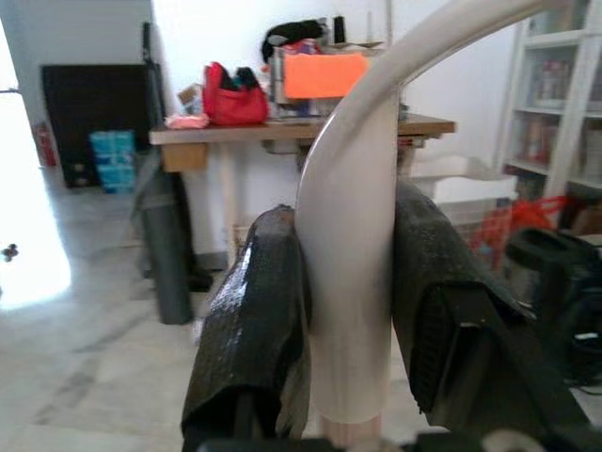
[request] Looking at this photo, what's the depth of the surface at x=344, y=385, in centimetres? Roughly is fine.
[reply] 9 centimetres, roughly.
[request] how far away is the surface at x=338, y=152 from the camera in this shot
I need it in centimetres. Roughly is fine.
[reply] Somewhere near 7 centimetres.
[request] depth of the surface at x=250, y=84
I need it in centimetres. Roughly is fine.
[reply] Its depth is about 112 centimetres.
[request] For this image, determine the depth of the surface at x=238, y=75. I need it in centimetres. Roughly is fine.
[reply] It's about 112 centimetres away.
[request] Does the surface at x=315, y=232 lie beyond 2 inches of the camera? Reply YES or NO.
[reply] YES.
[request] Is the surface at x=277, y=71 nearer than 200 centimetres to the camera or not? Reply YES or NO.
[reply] YES.
